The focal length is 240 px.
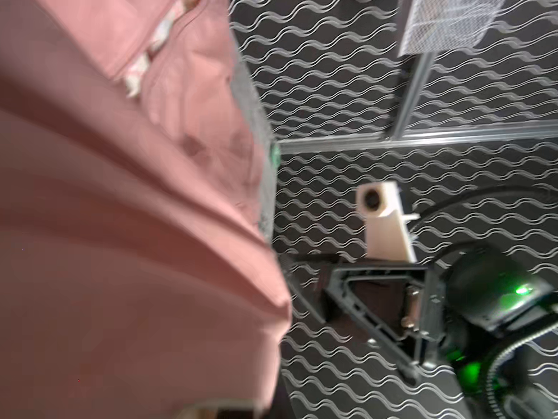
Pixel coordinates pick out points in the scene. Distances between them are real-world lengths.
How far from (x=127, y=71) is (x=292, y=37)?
473 millimetres

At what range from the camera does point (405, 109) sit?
26.65 inches

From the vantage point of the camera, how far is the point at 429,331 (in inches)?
7.68

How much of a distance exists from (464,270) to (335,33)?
0.509 metres

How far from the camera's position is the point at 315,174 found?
0.856m

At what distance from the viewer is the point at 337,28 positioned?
0.520m

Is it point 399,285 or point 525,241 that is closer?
point 399,285

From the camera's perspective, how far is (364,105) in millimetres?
719

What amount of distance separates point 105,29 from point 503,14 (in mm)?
657

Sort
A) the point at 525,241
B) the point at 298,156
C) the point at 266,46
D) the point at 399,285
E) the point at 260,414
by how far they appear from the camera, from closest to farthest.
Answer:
the point at 260,414
the point at 399,285
the point at 266,46
the point at 525,241
the point at 298,156

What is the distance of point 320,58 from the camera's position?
585 millimetres

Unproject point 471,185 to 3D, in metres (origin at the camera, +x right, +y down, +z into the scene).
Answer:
(0.544, -0.064, 0.730)

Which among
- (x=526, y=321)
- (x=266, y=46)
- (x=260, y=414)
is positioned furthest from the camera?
(x=266, y=46)

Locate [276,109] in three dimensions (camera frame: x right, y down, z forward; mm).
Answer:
(-11, -294, 741)

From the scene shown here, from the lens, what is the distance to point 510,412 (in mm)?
242

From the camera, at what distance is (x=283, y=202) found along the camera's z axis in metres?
0.856

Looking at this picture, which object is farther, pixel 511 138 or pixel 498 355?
pixel 511 138

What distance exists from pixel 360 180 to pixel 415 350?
66.8cm

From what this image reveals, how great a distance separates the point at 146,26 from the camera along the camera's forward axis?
0.172 m

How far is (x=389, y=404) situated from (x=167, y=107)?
775mm

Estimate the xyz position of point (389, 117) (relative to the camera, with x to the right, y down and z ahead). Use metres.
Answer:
(0.337, -0.265, 0.759)

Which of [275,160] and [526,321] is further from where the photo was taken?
[275,160]

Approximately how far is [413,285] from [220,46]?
32.9cm
